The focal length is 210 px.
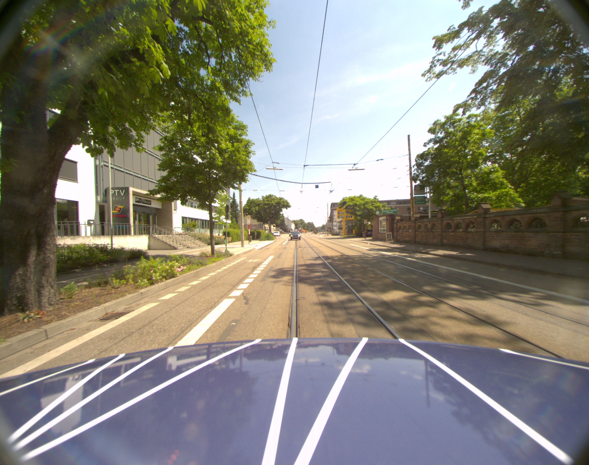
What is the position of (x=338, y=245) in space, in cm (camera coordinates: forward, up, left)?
(2169, -115, -447)

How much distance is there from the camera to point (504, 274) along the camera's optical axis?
7611 mm

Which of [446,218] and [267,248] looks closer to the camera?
[446,218]

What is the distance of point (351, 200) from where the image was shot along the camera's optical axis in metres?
42.8

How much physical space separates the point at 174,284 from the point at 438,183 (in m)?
18.2

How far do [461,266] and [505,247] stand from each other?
395 cm

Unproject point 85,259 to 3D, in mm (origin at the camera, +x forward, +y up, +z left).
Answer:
(8918, -1045, 9061)

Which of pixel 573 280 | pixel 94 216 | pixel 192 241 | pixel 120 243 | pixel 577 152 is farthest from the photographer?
pixel 192 241

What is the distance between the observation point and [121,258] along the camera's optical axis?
10939 millimetres

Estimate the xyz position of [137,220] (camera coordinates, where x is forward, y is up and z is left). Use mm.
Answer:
(20139, 1388, 15419)

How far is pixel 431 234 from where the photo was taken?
55.0 feet

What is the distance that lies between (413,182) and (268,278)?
1972cm

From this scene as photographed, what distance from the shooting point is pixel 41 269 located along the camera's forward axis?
3.85 m

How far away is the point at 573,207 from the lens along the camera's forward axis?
27.1ft

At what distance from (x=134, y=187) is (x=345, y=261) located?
22.5 meters

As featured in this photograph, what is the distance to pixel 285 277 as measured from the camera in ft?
24.8

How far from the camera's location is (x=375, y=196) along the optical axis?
43065mm

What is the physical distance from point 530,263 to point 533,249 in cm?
142

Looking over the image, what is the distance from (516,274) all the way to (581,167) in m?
9.74

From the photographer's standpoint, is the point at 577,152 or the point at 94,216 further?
the point at 94,216

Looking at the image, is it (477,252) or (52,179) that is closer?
(52,179)

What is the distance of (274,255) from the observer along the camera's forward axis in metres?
14.5

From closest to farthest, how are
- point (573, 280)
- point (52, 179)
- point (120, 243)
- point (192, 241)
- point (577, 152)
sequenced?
1. point (52, 179)
2. point (573, 280)
3. point (577, 152)
4. point (120, 243)
5. point (192, 241)
